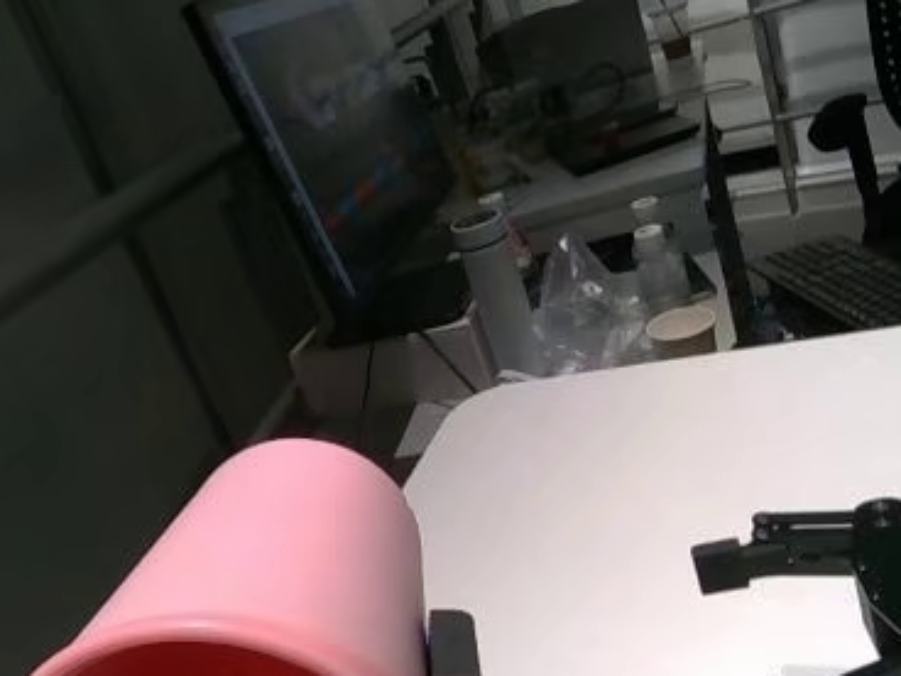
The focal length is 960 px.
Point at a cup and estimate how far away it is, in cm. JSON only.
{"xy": [681, 331], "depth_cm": 102.1}
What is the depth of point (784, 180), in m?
3.036
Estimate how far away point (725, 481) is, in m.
0.602
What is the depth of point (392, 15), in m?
2.880
